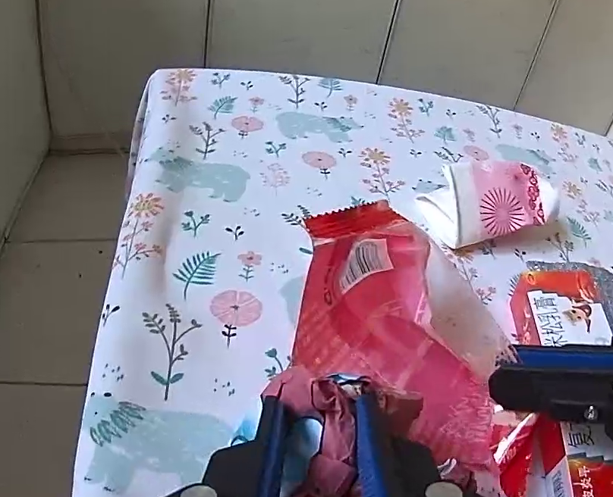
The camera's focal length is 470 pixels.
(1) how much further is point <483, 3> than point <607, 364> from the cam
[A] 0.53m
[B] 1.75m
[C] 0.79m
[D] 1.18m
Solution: C
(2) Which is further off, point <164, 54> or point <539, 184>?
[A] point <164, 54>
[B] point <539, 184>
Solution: A
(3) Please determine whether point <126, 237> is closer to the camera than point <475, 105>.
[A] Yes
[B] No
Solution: A
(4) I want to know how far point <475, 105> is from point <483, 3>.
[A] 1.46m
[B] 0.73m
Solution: B
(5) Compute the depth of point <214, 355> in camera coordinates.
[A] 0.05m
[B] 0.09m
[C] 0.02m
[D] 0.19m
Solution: D
